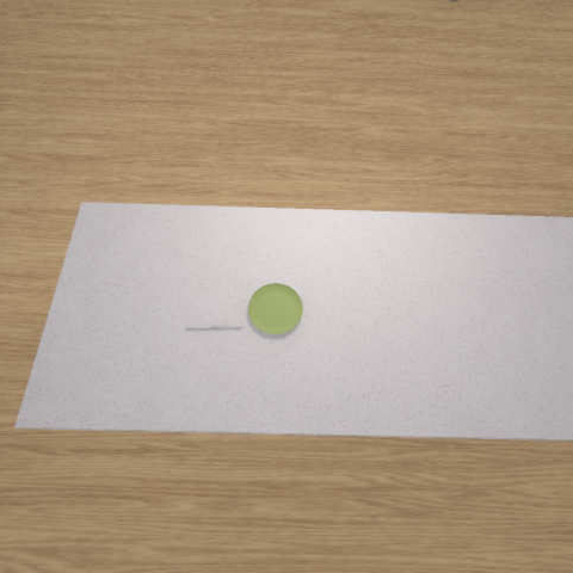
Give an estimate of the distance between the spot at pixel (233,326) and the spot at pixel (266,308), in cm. about 10.0cm
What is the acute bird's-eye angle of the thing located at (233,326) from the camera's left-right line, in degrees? about 2 deg
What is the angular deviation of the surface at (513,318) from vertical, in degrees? about 90 deg
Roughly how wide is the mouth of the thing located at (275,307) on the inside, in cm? about 14.1cm
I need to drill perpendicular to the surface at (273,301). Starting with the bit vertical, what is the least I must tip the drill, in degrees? about 0 deg
